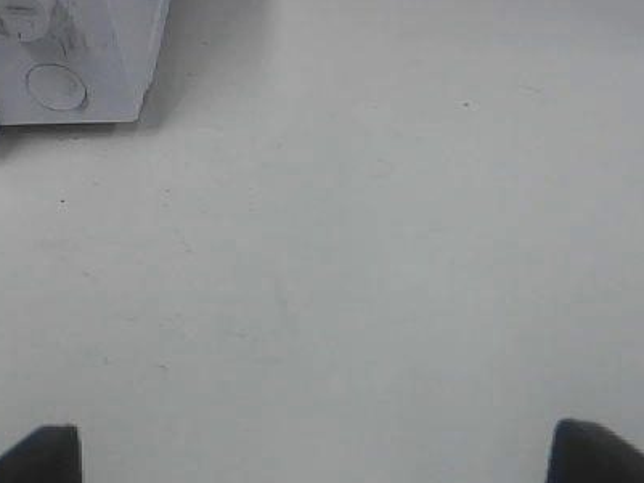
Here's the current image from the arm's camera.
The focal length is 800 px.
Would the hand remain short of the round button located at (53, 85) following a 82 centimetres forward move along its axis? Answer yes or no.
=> No
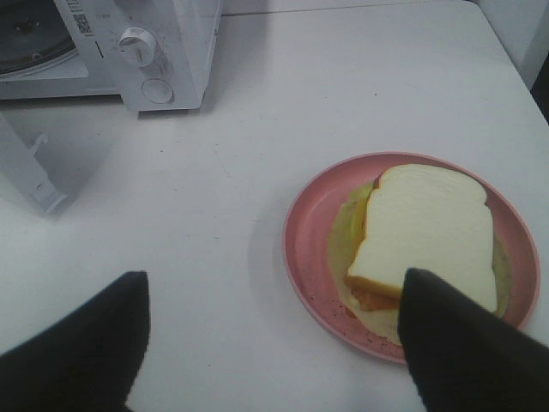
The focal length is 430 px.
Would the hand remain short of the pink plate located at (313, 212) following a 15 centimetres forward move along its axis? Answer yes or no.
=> Yes
